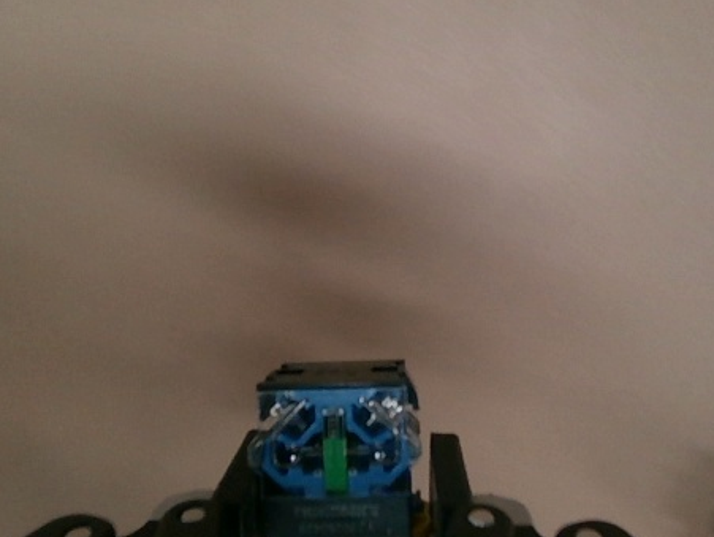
How far into the scene is the button seen at 333,458, counting from the camera?
approx. 5.3 in
What's the z-distance of the point at 326,103 from the camera?
approx. 10.4 in
Judge whether the point at 40,323 lies more than 7 in away from the camera. Reply YES or NO.
YES
Depth check: is the point at 702,168 in front of the point at 83,476 from the camera's point of view? Reply YES or NO.
YES
Can you tell how much farther the camera is from the point at 67,384 than from the point at 117,67?
approx. 1.6 in
Does the point at 423,407 lie beyond 20 in of the camera? Reply YES or NO.
NO
how far apart the button seen at 333,458 and the point at 117,67
approx. 8.1 in
